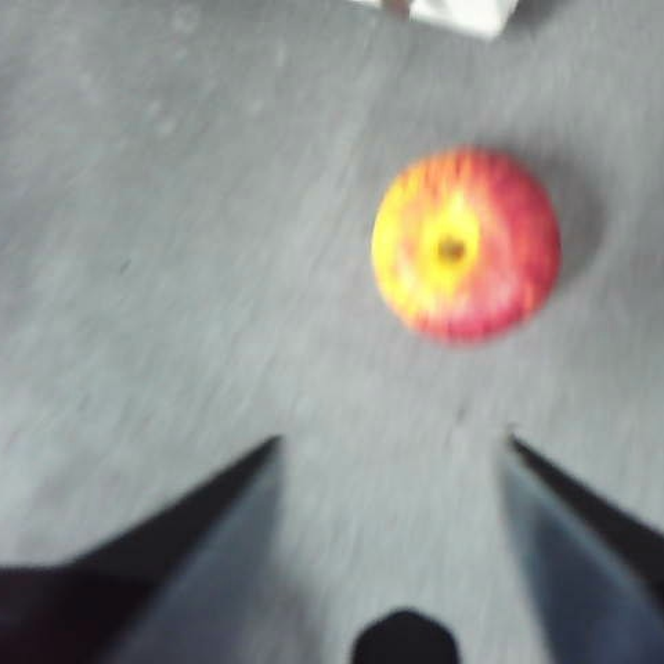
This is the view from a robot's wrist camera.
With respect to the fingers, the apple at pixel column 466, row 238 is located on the right.
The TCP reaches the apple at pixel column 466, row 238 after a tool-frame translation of 2.6 cm to the right, 2.2 cm up and 10.6 cm forward.
